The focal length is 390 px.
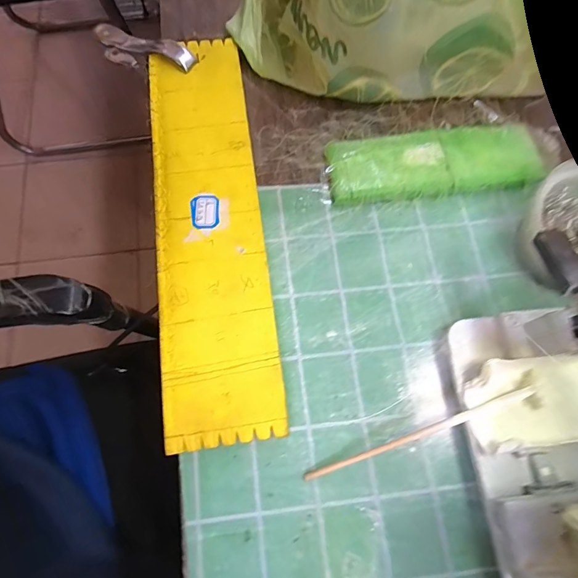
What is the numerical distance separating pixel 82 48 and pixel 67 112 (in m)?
0.243

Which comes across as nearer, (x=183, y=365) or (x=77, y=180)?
(x=183, y=365)

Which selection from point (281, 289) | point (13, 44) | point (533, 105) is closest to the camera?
point (281, 289)

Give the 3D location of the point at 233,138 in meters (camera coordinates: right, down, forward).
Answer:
(-0.046, -0.126, 0.326)

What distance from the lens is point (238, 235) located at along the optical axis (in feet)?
0.984

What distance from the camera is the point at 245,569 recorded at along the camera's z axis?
0.788 ft

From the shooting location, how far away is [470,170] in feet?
1.075

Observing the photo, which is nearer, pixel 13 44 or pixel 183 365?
pixel 183 365

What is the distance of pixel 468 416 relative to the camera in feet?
0.818

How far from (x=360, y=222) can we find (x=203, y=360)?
0.164 m

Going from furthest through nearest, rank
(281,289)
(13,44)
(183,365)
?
1. (13,44)
2. (281,289)
3. (183,365)

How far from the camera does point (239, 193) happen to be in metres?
0.311

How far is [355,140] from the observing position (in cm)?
33.1

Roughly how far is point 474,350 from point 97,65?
157.0cm

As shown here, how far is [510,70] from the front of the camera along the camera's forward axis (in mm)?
338

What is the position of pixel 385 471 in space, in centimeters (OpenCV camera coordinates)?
(6.5, 12.2, 26.1)

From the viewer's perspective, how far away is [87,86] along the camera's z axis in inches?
55.14

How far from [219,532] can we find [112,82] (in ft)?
5.155

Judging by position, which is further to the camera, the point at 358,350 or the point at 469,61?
the point at 469,61

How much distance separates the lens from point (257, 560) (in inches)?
9.50

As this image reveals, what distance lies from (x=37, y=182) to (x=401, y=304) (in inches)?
47.10

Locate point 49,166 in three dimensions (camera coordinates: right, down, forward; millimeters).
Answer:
(-683, -349, 1112)

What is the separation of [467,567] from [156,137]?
15.10 inches
